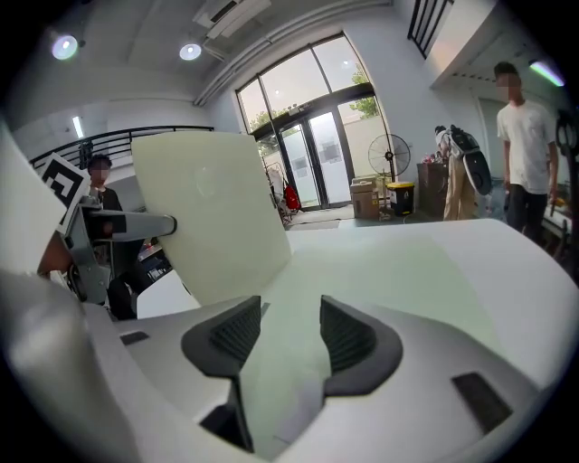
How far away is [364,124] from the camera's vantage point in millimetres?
2296

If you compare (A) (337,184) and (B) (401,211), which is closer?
(B) (401,211)

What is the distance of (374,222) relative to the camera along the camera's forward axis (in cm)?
204.3

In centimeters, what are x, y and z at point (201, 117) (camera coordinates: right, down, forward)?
(-291.3, -367.5, 330.2)

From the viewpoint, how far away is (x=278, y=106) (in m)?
2.867

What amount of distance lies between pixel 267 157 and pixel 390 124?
3121 mm

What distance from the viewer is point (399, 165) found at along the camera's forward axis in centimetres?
205.0

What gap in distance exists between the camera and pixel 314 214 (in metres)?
3.306

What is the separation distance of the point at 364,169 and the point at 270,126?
104.01 inches

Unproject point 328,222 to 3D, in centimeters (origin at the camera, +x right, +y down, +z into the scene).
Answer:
(79.3, -10.9, 264.3)

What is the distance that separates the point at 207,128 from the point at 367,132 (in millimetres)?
4707

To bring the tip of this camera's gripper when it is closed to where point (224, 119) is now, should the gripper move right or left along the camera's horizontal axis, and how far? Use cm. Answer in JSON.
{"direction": "left", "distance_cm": 200.6}

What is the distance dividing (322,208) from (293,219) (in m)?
0.821

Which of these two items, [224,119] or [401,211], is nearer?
[401,211]

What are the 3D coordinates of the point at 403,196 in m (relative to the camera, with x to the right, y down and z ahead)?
(1.862, -0.503, 1.812)

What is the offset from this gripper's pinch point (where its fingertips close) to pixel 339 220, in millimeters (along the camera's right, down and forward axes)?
(1006, -197, 2477)

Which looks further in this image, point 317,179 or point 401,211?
point 317,179

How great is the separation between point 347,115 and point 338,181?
60.75 inches

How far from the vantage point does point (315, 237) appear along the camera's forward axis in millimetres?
449

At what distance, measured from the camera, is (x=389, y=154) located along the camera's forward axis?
1.895m

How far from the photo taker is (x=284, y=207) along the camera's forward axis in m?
3.425

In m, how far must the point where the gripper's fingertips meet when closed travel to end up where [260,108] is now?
4.615

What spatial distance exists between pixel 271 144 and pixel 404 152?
10.378 ft

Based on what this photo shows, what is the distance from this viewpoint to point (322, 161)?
3042 millimetres
